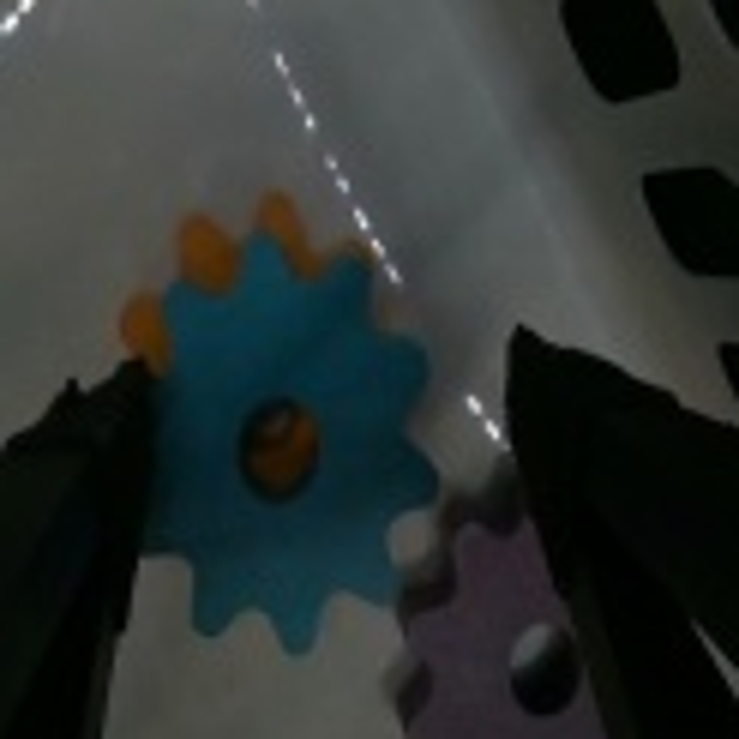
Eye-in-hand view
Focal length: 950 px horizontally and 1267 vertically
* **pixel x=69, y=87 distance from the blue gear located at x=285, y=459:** 6.5 cm
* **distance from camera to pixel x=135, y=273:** 17.4 cm
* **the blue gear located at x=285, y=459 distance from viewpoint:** 16.7 cm
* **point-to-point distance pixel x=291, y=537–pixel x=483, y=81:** 7.3 cm
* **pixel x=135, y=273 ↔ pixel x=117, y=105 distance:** 2.4 cm
